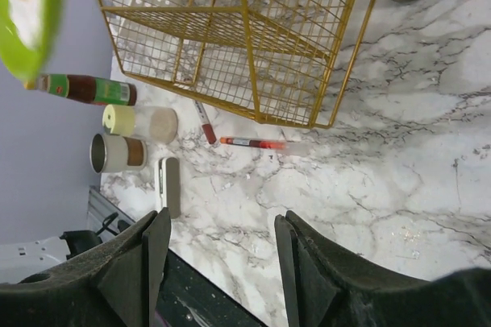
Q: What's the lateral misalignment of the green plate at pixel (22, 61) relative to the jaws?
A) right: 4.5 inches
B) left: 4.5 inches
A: B
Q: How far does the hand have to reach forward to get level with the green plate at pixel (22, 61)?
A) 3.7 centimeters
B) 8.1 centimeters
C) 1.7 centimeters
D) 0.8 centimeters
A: B
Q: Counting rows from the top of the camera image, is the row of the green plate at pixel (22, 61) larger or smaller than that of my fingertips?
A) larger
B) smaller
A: B
